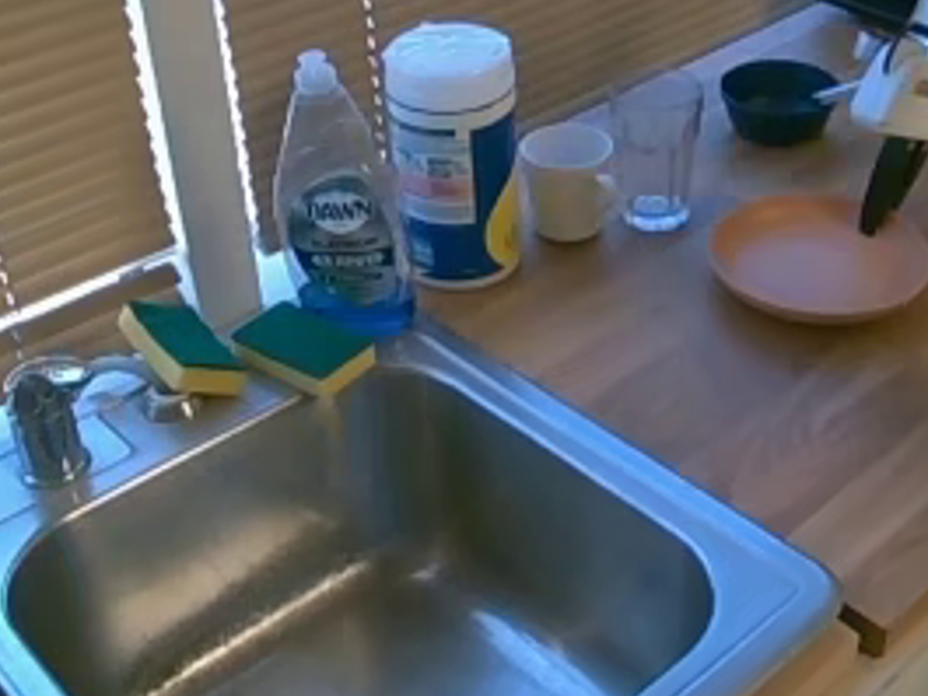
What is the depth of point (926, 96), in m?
1.205
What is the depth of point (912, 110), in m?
1.198
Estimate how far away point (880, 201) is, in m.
1.257
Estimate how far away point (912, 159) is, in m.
1.258
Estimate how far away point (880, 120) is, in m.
1.169
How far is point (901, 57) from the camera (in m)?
1.162
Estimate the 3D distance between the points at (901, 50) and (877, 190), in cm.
14.8
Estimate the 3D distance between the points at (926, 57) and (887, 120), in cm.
6.2
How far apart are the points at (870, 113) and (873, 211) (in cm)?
12.7
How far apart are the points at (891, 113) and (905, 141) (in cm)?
6.4
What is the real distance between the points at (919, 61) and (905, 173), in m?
0.125
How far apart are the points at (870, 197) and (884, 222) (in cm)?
2.6
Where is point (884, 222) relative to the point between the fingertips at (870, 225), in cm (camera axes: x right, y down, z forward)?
1.0, -0.3, -1.2
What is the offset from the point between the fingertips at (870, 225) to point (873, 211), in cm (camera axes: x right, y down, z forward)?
0.0, -1.3, -1.5
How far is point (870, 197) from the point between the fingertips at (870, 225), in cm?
3.0
